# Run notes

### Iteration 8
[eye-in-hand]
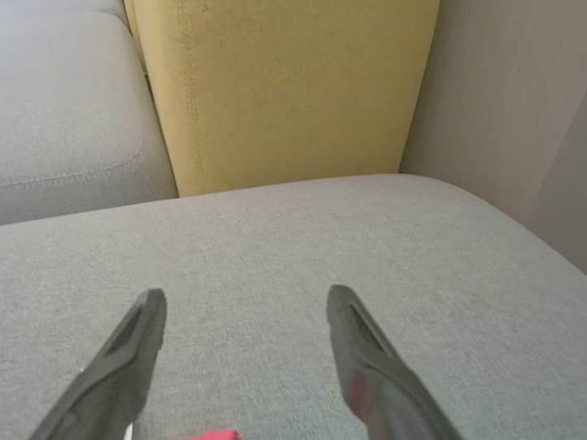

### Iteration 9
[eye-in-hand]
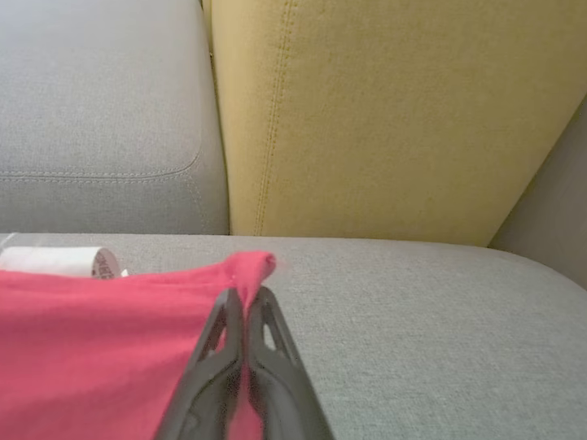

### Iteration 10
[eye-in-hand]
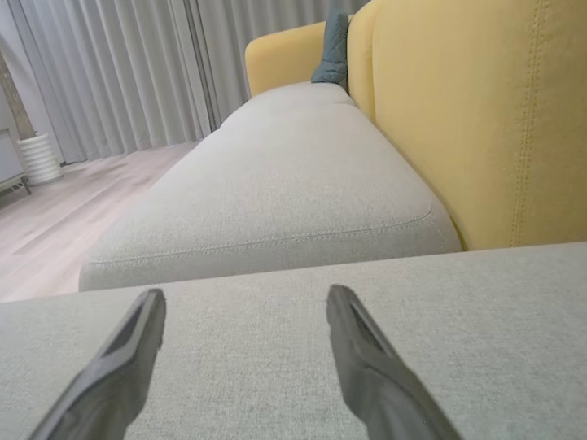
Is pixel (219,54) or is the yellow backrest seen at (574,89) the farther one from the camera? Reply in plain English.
Looking at pixel (219,54) and the yellow backrest seen at (574,89), the one further back is pixel (219,54).
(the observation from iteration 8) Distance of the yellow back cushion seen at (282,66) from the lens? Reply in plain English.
Along the camera's viewing axis, the yellow back cushion seen at (282,66) is 44.1 cm out.
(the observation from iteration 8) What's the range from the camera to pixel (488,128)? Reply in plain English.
The distance between the lens and pixel (488,128) is 48.4 cm.
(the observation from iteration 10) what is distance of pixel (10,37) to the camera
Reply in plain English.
Pixel (10,37) is at a depth of 327.6 cm.
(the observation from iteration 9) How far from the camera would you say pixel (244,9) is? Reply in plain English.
The range from the camera to pixel (244,9) is 38.5 cm.
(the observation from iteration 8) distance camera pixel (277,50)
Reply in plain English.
Pixel (277,50) appears at a camera distance of 43.0 cm.
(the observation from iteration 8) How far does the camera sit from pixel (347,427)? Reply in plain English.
Along the camera's viewing axis, pixel (347,427) is 19.3 cm out.
